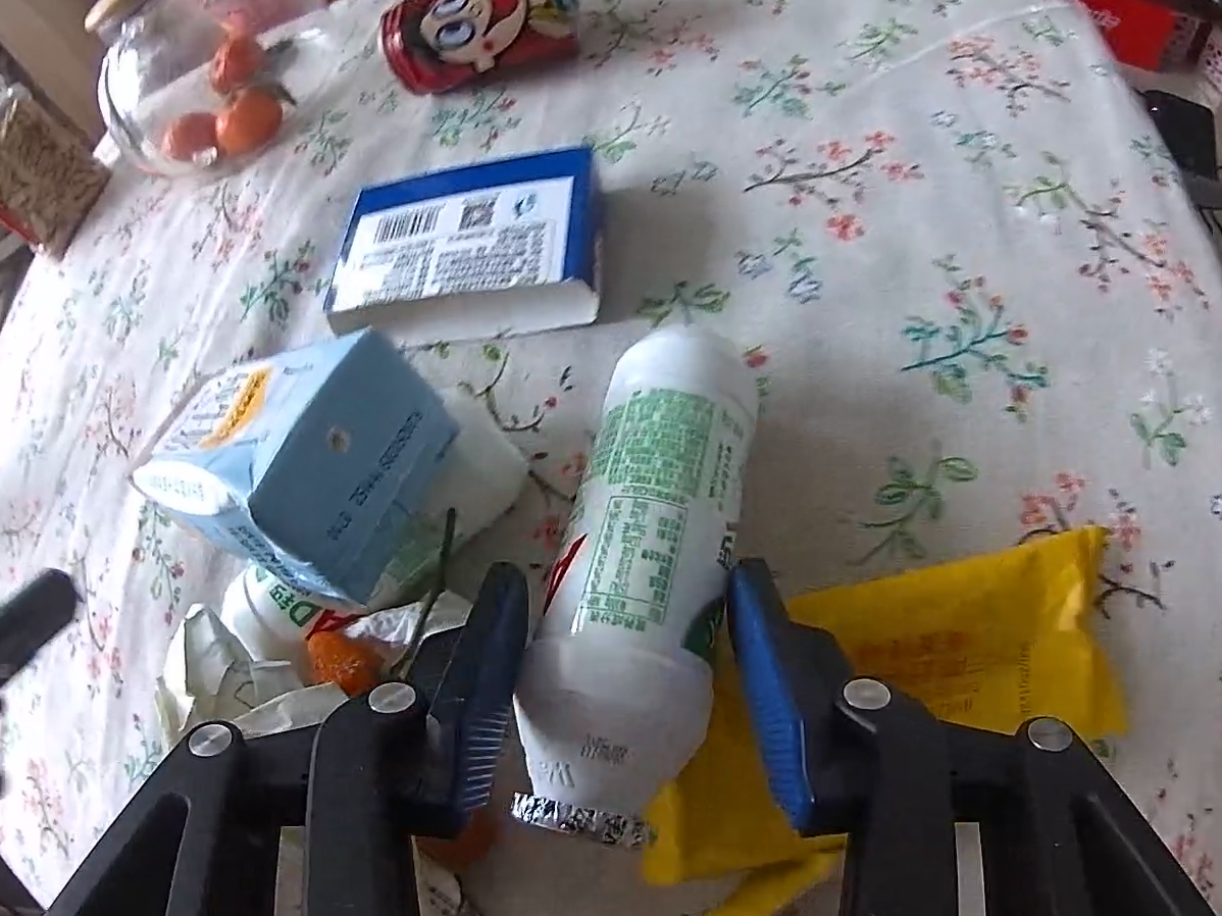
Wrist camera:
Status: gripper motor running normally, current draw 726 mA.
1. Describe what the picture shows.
A gripper with blue-padded jaws is around a white bottle with green print, above a floral tablecloth with a light blue carton, a blue and white box, a yellow packet, a red can, a clear jar with orange fruit and some scraps.
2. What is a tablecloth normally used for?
It is used to cover and protect a table, and to make it look nice.
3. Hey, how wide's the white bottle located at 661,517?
32 millimetres
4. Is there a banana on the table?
No, there is no banana in view.
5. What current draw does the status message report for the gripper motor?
The reported current draw is 726 mA.
